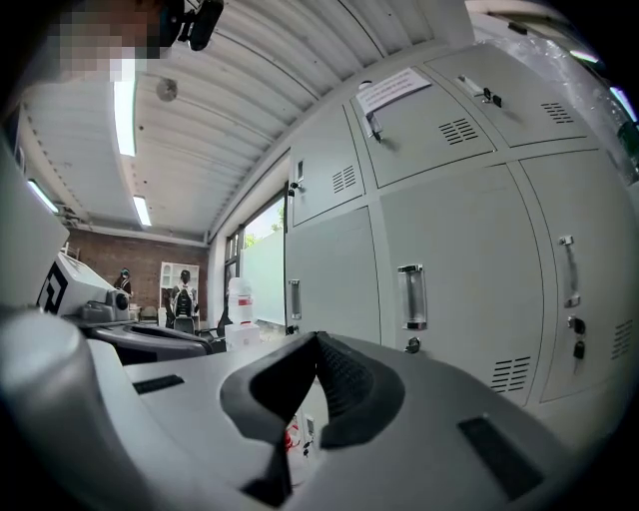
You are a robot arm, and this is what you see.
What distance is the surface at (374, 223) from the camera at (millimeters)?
300
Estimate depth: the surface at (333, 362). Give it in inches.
3.2
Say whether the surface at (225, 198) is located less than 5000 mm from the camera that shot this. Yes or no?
Yes
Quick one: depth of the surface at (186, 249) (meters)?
3.325
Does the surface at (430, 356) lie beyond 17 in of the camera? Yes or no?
No
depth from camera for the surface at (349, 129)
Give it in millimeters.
372
